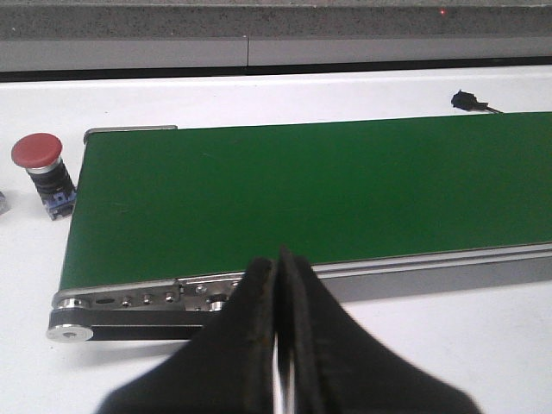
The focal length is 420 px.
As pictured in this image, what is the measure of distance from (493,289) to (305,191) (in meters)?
0.193

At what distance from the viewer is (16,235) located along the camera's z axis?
38.1 centimetres

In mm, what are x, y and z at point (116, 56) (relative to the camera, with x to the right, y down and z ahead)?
(-193, -158, 511)

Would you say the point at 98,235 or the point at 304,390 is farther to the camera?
the point at 98,235

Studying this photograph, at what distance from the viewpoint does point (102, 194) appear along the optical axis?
1.097 ft

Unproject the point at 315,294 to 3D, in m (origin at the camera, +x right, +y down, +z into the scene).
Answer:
(0.008, 0.023, 0.091)

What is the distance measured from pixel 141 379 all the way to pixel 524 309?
39.4 cm

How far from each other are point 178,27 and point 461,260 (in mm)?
383

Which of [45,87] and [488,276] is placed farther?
[45,87]

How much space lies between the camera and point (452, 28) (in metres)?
0.542

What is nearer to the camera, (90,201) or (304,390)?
(304,390)

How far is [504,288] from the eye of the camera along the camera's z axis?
382 millimetres

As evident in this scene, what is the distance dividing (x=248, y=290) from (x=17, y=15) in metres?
0.489

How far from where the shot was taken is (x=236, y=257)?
1.006 feet

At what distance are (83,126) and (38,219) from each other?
12.7 centimetres

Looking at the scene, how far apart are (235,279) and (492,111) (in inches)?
16.63

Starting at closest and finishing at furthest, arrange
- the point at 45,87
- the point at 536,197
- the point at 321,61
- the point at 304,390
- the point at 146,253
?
the point at 304,390
the point at 146,253
the point at 536,197
the point at 45,87
the point at 321,61

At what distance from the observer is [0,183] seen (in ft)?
1.366

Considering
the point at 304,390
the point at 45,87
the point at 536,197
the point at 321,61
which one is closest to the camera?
the point at 304,390

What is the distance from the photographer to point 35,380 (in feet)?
1.013

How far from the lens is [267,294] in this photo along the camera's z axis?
0.093m

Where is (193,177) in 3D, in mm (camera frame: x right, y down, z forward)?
(-69, -9, 352)

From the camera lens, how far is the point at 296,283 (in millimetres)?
97
